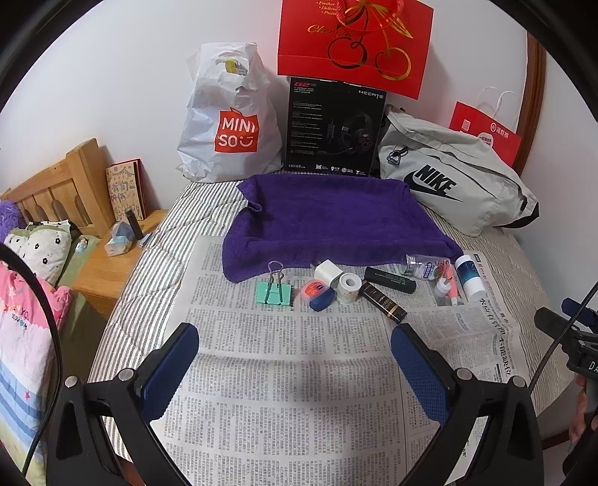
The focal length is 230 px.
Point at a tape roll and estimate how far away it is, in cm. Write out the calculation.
Pixel: (350, 284)
Endpoints: (343, 303), (353, 273)
Size in pixels = sqrt((353 - 343)^2 + (303 - 273)^2) = 32 px
Actual size: about 4.0 cm
Distance = focal length * actual size / size in pixels = 230 * 4.0 / 32 = 28.8 cm
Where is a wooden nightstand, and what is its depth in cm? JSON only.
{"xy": [100, 280], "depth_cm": 47.6}
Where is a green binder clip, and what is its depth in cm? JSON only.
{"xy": [271, 292], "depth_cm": 28.5}
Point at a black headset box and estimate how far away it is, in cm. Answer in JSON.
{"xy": [335, 119], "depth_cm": 43.0}
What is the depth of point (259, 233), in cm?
35.5
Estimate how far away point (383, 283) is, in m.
0.306
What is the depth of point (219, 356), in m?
0.226
